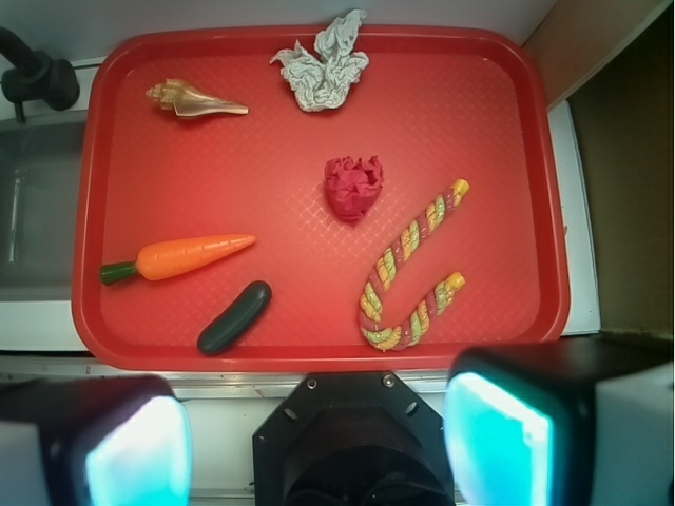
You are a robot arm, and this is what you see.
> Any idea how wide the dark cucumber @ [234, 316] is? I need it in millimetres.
22 mm.
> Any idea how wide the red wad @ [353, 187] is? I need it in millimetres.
44 mm.
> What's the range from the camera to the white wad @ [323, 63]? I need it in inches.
11.8 in.
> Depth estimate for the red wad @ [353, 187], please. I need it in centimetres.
26.4 cm.
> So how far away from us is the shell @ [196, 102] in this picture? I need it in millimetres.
287 mm.
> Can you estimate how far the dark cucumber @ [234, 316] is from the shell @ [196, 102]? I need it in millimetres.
181 mm.
